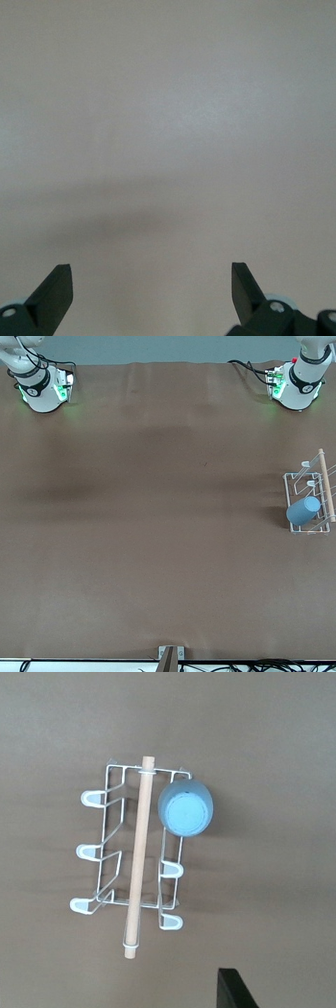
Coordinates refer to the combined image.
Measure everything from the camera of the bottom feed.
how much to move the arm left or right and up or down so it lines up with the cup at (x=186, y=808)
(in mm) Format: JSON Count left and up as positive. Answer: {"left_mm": -76, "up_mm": 87}
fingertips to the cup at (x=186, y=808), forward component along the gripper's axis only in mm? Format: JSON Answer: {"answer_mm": 286}
